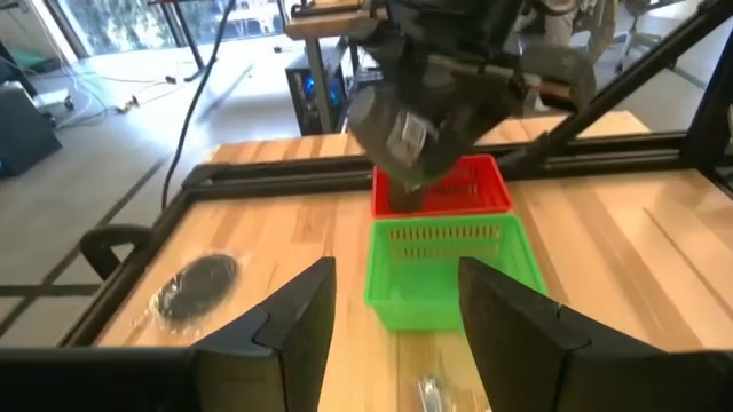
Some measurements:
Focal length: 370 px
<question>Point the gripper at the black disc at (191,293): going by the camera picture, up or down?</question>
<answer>down</answer>
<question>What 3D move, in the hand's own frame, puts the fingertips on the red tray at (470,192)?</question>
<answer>right: 118 millimeters; down: 86 millimeters; forward: 358 millimeters</answer>
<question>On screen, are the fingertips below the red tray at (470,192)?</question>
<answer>yep</answer>
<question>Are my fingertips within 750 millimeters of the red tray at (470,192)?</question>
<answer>yep</answer>
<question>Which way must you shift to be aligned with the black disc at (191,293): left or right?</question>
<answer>left</answer>
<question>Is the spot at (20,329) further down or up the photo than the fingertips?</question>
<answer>down</answer>
